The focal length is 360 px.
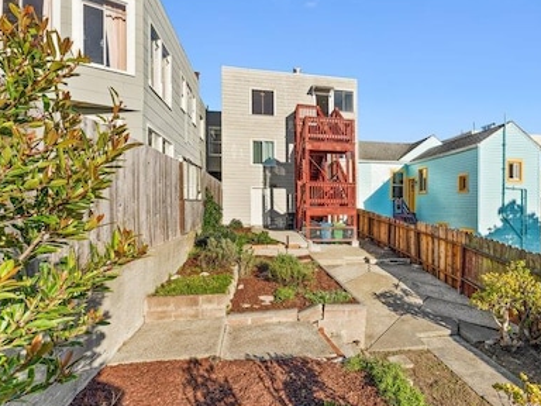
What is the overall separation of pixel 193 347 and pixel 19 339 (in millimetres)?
4040

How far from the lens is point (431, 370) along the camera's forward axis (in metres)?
5.61

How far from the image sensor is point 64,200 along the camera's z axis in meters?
1.82

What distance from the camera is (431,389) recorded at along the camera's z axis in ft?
16.6

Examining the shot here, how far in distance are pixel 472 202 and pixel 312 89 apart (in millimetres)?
10481

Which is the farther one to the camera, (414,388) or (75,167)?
(414,388)

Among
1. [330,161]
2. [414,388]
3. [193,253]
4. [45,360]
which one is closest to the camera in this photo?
[45,360]

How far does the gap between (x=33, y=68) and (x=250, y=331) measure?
202 inches

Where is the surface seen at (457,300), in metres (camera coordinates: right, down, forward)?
(4.76, 2.47, 8.78)

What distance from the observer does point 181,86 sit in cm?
1406

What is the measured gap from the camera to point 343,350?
5501mm

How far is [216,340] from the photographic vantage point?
5605 mm

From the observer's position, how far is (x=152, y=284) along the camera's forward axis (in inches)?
279

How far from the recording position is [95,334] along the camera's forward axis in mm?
4944

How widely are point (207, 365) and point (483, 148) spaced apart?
53.7ft

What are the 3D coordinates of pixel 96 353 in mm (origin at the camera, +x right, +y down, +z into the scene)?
(-1994, 1752, 4948)

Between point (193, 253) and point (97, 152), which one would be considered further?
point (193, 253)

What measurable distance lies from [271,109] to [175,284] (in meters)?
14.1

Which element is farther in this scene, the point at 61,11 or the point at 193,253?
the point at 193,253

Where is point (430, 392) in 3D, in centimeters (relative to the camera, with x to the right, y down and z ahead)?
(225, 261, 498)

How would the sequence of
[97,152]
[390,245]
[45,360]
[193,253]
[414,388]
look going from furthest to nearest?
[390,245] > [193,253] > [414,388] > [97,152] > [45,360]

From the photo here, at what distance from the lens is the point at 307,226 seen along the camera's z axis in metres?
15.1

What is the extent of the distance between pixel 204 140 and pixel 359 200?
34.8 feet
